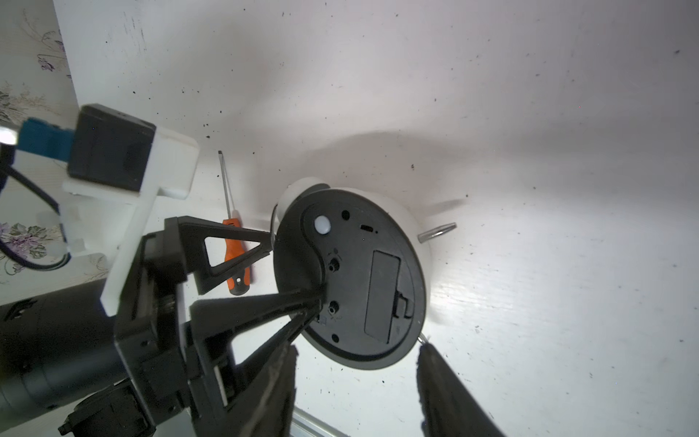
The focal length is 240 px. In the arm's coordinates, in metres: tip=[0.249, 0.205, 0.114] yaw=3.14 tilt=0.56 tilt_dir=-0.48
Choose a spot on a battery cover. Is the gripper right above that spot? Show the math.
Battery cover: pixel (381, 297)
Where the gripper would land: (400, 290)
Error right in the picture: about -0.012 m
Error up in the picture: about -0.008 m
Picture right, in the arm's axes = (cos(yaw), sin(yaw)) = (cos(3.14), sin(3.14)) = (-1.000, 0.002)
Picture up, in the arm's axes = (-sin(yaw), cos(yaw)) = (-0.002, -1.000)
Move = error right * picture right + error up * picture up = -0.012 * (-1.000, 0.002) + (-0.008) * (-0.002, -1.000) = (0.012, 0.008) m
New position = tip + move = (0.249, 0.205) + (0.012, 0.008) = (0.261, 0.213) m
Length of the move = sqrt(0.012^2 + 0.008^2) = 0.014 m
Lined up (within 0.02 m)? 0.014 < 0.02, so yes
